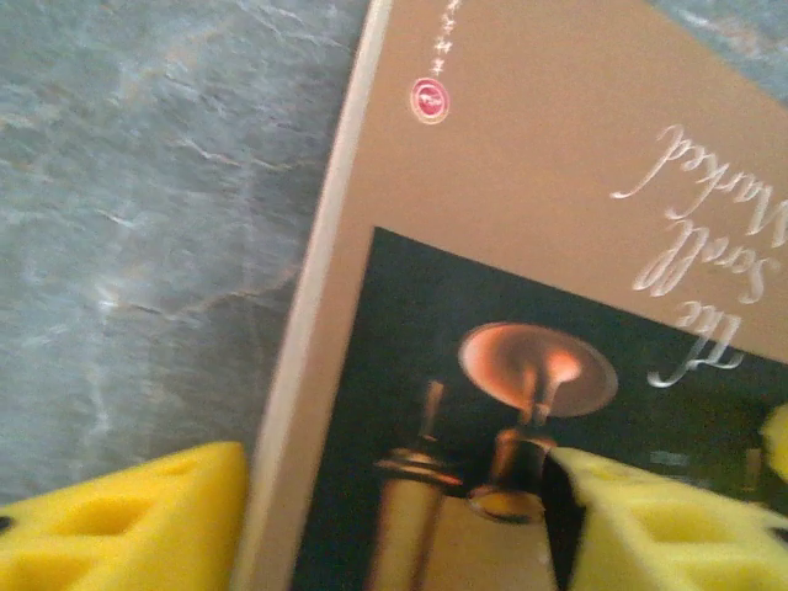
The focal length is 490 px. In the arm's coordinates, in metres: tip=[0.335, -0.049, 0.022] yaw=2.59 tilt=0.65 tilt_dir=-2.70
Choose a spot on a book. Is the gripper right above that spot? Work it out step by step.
Book: pixel (546, 259)
Going straight down, the gripper lands at: (394, 476)
Error right in the image ≈ 0.031 m
Error up in the image ≈ 0.043 m
Image right, in the arm's axes = (cos(yaw), sin(yaw)) = (cos(2.59), sin(2.59)) = (-0.852, 0.524)
Image up, in the arm's axes = (-sin(yaw), cos(yaw)) = (-0.524, -0.852)
Move = error right × image right + error up × image up = 0.031 × (-0.852, 0.524) + 0.043 × (-0.524, -0.852) = (-0.049, -0.020) m
New position = tip + move = (0.335, -0.049) + (-0.049, -0.020) = (0.286, -0.069) m
Length of the move = √((-0.049)² + (-0.020)²) = 0.053 m
Lined up (within 0.02 m)? 0.053 ≥ 0.02, so no
